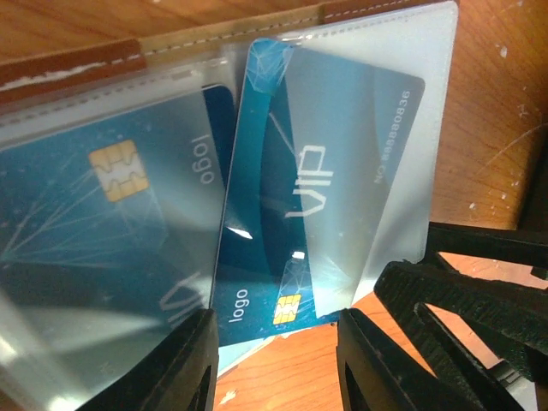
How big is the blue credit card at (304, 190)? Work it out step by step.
Actual size ≈ 8.5 cm
Opposite edges: (268, 335), (339, 57)
Size in the image = √((339 - 268)² + (335 - 57)²) = 287 px
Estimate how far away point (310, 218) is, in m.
0.096
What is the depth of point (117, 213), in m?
0.067
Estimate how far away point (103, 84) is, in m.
0.060
